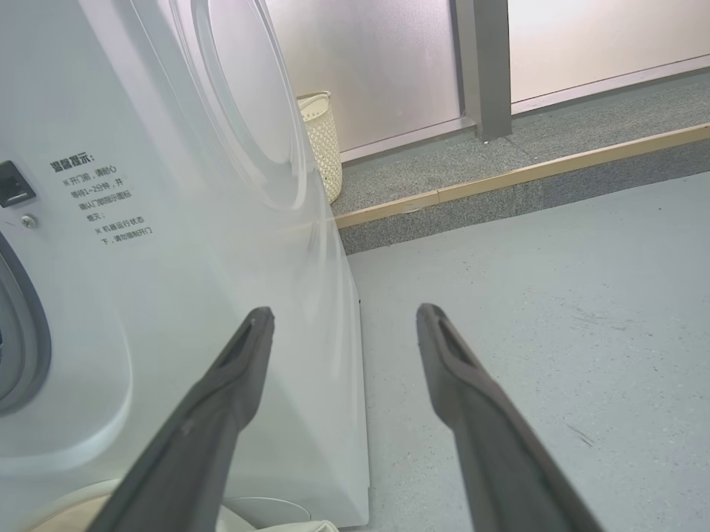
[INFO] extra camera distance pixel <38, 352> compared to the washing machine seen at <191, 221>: 7 centimeters.
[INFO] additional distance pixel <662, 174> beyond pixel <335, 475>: 50 centimeters.
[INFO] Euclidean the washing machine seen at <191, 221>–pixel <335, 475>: 28 centimeters.
